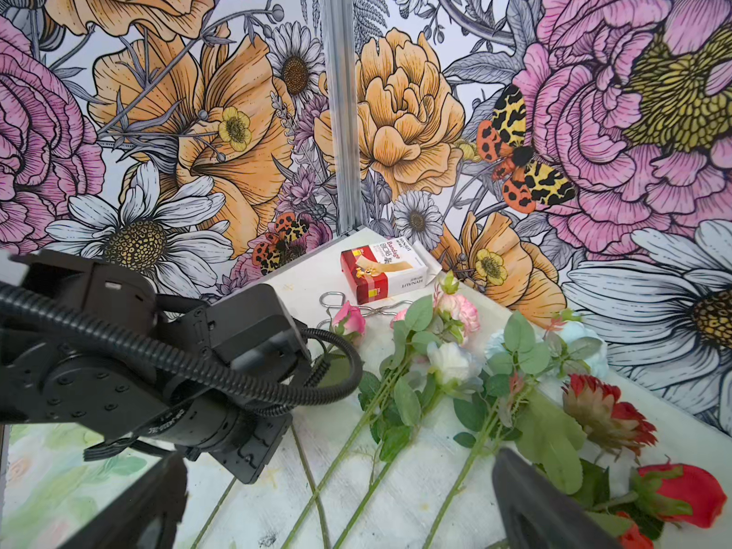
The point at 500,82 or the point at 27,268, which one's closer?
point at 27,268
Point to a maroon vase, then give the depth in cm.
Maroon vase not found
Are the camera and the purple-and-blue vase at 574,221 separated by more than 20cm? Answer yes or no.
Purple-and-blue vase not found
